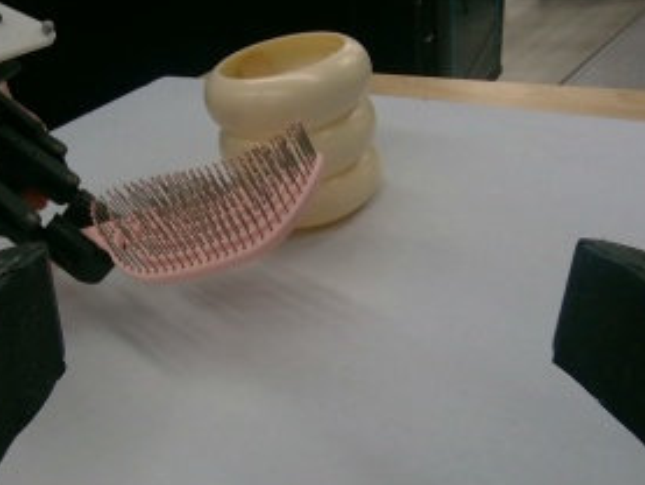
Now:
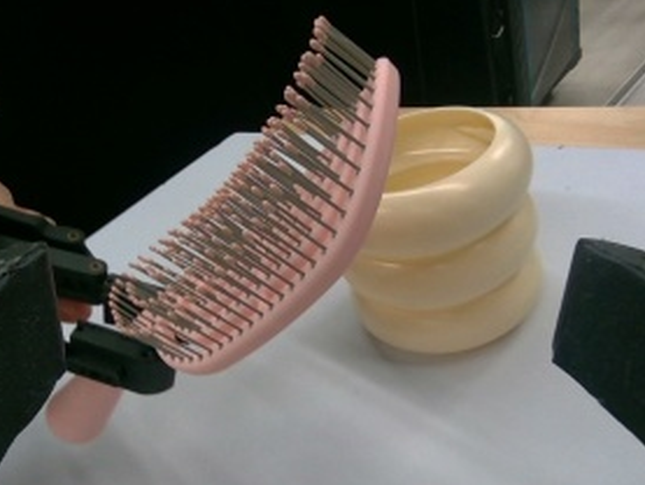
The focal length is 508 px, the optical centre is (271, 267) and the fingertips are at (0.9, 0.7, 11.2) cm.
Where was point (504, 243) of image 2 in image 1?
[345, 134]
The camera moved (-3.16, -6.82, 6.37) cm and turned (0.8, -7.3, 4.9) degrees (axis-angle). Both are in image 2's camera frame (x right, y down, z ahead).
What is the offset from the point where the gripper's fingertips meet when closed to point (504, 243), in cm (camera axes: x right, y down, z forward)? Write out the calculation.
Match in image 1: (345, 134)
Lens distortion: small
Corrected for the turn = (345, 134) rotated by (-0.8, 7.3, -4.9) degrees = (400, 129)
Shift in y = 129 - 243 = -114 px
Pixels from centre = 129 - 267 = -138 px
Depth = (focal length · move down - pixels from centre · move ahead) / shift = (508 · (-6.82) - (-138) · 6.37) / (-114) = (-3464.56 - (-879.06)) / (-114) = -2585.5 / (-114) = 22.7 cm
Right of the camera = (x - centre x) · depth / focal length = (504 - 271) · 22.7 / 508 = 10.4 cm
Down from the camera = (y - centre y) · depth / focal length = (243 - 267) · 22.7 / 508 = -1.1 cm
Offset = (right, down, depth) - fingertips = (10.4, -1.1, 22.7) - (0.9, 0.7, 11.2) = (9.5, -1.8, 11.5) cm
If I closed now, would that point be between the fingertips? no
